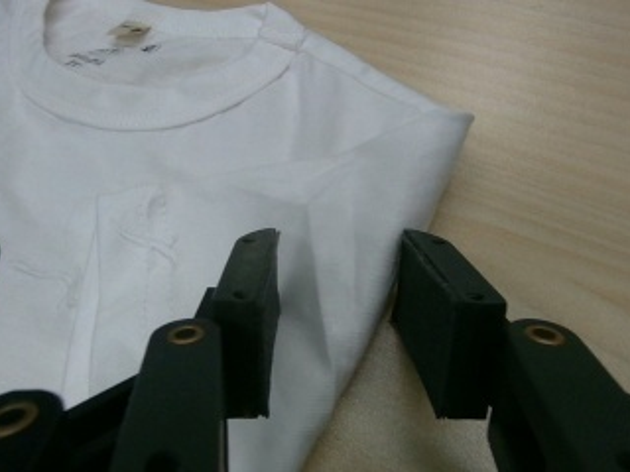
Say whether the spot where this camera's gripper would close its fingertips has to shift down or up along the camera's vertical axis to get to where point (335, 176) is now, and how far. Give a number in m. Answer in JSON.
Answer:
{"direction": "up", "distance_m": 0.023}

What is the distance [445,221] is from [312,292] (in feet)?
0.183

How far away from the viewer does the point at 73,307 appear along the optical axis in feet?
0.378

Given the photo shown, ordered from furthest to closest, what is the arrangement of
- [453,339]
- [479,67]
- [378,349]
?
1. [479,67]
2. [378,349]
3. [453,339]

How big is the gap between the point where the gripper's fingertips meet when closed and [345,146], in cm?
4.8

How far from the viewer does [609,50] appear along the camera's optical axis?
0.163 metres

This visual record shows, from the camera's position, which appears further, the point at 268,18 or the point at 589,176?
the point at 268,18

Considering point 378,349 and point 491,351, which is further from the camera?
point 378,349

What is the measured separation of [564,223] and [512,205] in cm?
1.4

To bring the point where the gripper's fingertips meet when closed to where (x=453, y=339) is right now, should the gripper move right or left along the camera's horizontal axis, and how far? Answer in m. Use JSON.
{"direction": "right", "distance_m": 0.019}

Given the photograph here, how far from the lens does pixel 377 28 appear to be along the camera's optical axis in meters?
0.177

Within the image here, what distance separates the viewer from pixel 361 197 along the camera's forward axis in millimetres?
100

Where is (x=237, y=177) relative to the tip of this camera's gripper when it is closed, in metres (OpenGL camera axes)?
(-0.029, 0.027, -0.021)

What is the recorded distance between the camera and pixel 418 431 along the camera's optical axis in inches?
3.86

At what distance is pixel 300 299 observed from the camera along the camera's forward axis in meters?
0.091

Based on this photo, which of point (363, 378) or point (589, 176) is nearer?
point (363, 378)

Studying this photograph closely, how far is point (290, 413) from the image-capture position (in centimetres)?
8.2

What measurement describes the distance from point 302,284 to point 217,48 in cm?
12.7

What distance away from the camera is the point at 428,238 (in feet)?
0.302

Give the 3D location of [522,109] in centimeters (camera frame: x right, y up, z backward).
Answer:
(7.1, 4.4, -15.0)

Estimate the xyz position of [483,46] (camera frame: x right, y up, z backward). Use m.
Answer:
(0.065, 0.074, -0.168)

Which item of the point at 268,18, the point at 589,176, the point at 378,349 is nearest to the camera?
the point at 378,349

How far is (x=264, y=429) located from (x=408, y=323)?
0.116ft

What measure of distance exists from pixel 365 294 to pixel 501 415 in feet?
0.107

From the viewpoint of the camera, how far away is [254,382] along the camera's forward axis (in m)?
0.072

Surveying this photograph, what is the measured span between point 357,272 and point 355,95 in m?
0.087

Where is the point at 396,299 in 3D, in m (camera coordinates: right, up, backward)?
(0.018, -0.014, -0.095)
